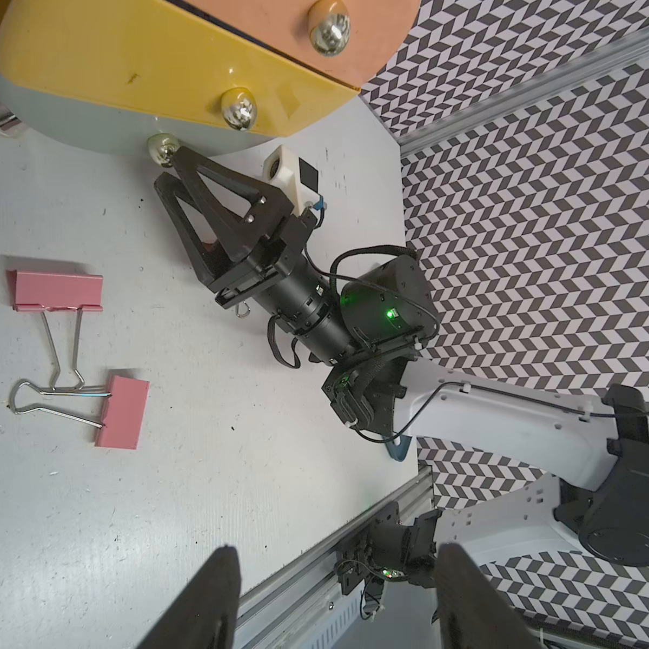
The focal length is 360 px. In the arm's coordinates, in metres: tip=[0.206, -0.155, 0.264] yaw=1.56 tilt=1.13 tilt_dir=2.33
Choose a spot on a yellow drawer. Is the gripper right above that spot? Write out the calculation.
Yellow drawer: at (133, 55)
Spot straight below the gripper: (322, 554)
Offset right in the picture ~ -0.019 m
Offset up in the picture ~ 0.190 m
Picture right, in the arm's axes = (cos(yaw), sin(yaw)) = (cos(1.56), sin(1.56)) = (0.011, 1.000)
Picture up, in the arm's axes = (-sin(yaw), cos(yaw)) = (-1.000, 0.011)
Move = offset right * picture right + offset up * picture up = -0.019 * (0.011, 1.000) + 0.190 * (-1.000, 0.011) = (-0.190, -0.017) m
Goal = tip + move = (0.206, -0.155) + (-0.190, -0.017) = (0.016, -0.172) m
Distance to move = sqrt((-0.190)**2 + (-0.017)**2) = 0.191 m
Lined up (within 0.02 m)? 0.191 >= 0.02, so no
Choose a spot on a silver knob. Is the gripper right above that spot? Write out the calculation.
Silver knob: at (237, 100)
Spot straight below the gripper: (322, 554)
Offset right in the picture ~ 0.039 m, ignoring height (the point only appears left of the landing spot because of the viewpoint)
Offset up in the picture ~ 0.211 m
Picture right, in the arm's axes = (cos(yaw), sin(yaw)) = (cos(1.56), sin(1.56)) = (0.011, 1.000)
Picture up, in the arm's axes = (-sin(yaw), cos(yaw)) = (-1.000, 0.011)
Move = offset right * picture right + offset up * picture up = 0.039 * (0.011, 1.000) + 0.211 * (-1.000, 0.011) = (-0.211, 0.041) m
Goal = tip + move = (0.206, -0.155) + (-0.211, 0.041) = (-0.005, -0.114) m
Distance to move = sqrt((-0.211)**2 + 0.041**2) = 0.215 m
Lined up (within 0.02 m)? 0.215 >= 0.02, so no
